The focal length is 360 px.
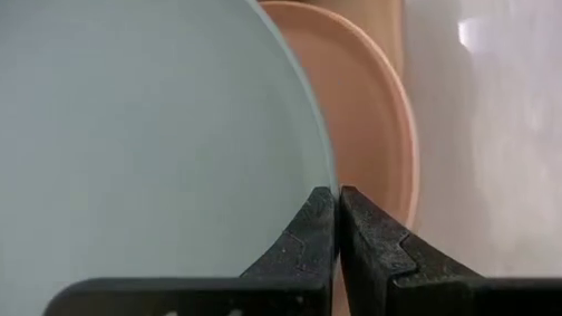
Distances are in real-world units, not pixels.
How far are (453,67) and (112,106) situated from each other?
0.912ft

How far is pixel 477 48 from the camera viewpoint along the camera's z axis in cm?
29.5

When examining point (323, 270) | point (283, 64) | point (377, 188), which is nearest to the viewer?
point (323, 270)

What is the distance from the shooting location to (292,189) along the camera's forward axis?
0.398 ft

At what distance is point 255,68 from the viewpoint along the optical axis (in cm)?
11.8

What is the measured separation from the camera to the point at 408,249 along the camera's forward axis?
6.7 centimetres

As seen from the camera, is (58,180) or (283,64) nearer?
(283,64)

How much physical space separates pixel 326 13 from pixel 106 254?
5.71 inches

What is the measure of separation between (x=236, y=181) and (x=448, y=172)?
0.229m

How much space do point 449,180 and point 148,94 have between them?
252 mm

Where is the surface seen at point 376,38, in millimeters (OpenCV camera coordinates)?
(50, -63, 184)

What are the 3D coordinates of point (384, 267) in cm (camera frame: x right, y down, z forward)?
(1.8, 1.9, 6.2)

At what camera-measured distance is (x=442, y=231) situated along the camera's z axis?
0.291m

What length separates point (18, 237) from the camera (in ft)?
0.496

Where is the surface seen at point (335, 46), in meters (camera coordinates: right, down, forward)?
(0.027, -0.057, 0.180)

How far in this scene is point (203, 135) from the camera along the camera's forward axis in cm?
13.0

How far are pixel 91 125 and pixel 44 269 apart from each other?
62mm

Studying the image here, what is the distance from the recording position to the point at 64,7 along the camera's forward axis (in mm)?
133

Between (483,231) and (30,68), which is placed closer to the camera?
(30,68)

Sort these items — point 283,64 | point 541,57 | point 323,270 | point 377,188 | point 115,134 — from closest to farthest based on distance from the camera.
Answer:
point 323,270 < point 283,64 < point 115,134 < point 377,188 < point 541,57

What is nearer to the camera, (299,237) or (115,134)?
(299,237)

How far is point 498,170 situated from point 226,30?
25.2 cm

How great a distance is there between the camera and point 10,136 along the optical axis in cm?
14.6
